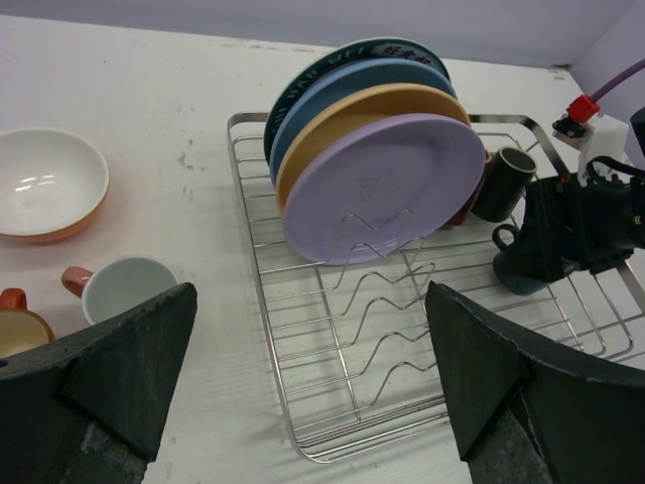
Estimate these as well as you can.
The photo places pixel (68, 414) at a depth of 0.08 meters.
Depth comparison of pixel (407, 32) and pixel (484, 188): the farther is pixel (407, 32).
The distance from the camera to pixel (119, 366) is 0.10 meters.
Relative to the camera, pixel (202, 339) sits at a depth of 0.37 meters.
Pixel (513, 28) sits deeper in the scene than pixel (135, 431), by 0.65 meters.
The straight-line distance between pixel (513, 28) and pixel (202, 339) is 0.79 meters.
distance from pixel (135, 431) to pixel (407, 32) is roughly 0.76 meters
